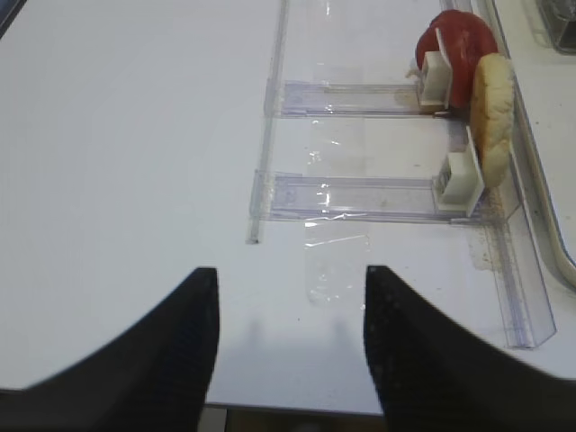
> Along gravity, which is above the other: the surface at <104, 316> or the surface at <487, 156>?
the surface at <487, 156>
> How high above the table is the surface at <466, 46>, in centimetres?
~5.8 centimeters
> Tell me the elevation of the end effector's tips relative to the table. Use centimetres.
~15.7 centimeters
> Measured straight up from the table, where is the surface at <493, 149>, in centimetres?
~6.1 centimeters
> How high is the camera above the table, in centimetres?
~27.3 centimeters
